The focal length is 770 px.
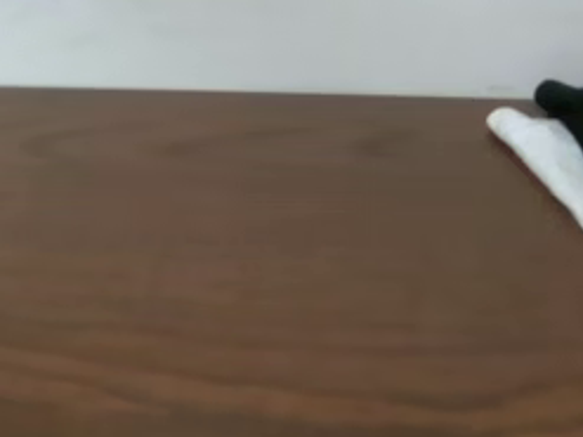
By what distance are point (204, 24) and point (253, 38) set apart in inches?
1.57

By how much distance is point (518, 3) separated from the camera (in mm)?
561

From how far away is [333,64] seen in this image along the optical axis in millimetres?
597

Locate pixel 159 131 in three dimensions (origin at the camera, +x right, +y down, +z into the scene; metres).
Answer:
(-0.098, -0.064, 0.557)

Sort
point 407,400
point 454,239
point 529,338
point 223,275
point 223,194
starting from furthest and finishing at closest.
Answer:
point 223,194, point 454,239, point 223,275, point 529,338, point 407,400

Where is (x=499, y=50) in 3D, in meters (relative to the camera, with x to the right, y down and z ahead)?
(0.154, -0.125, 0.580)

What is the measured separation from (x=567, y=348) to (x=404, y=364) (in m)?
0.078

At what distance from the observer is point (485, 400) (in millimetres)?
337

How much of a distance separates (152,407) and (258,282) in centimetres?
10.0

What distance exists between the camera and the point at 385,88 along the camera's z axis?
0.603m

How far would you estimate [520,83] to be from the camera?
1.943ft

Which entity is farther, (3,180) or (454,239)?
(3,180)

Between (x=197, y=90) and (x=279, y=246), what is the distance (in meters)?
0.232

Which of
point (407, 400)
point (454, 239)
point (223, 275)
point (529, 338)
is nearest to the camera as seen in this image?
point (407, 400)

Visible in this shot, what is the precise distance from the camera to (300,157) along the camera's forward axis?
0.526 m

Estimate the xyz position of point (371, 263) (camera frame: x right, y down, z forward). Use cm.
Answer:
(4.3, 2.4, 42.1)

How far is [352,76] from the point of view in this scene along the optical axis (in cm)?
60.1

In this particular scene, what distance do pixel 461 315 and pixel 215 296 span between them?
0.123 m

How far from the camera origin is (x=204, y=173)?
50.5 cm

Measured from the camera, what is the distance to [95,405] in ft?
1.080

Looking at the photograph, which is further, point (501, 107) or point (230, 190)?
point (501, 107)
